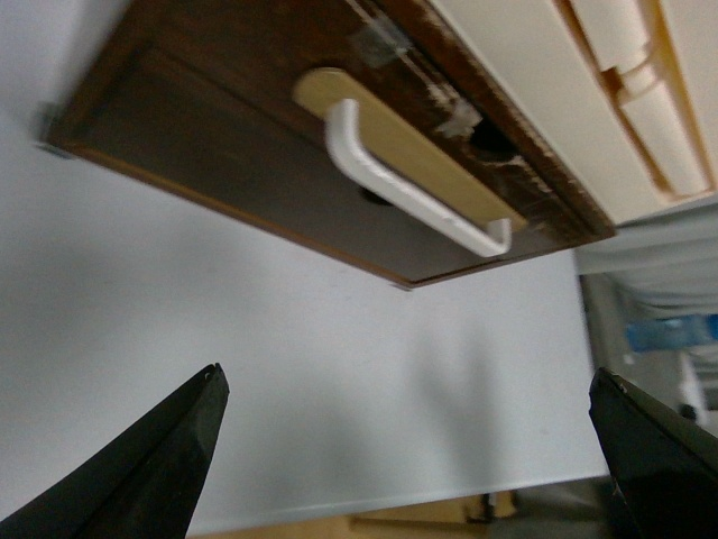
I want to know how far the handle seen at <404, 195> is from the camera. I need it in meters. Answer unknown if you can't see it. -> 0.232
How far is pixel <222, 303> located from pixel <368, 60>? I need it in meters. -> 0.202
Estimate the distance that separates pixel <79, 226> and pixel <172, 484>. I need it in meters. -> 0.237
